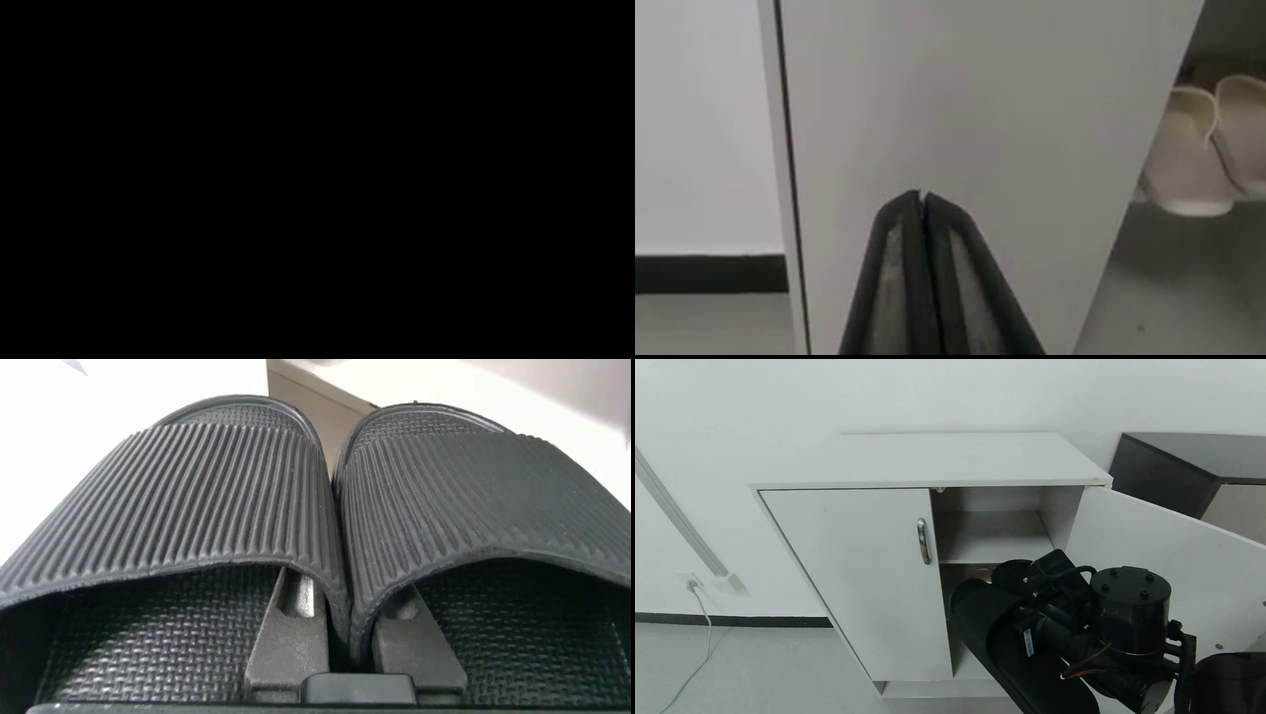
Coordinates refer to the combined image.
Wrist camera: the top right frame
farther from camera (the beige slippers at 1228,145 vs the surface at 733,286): surface at 733,286
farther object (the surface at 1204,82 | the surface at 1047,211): surface at 1204,82
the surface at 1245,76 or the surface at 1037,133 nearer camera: surface at 1037,133
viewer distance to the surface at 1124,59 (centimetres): 40.8
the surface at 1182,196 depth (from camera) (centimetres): 54.9
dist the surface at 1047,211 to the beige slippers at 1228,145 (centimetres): 21.7
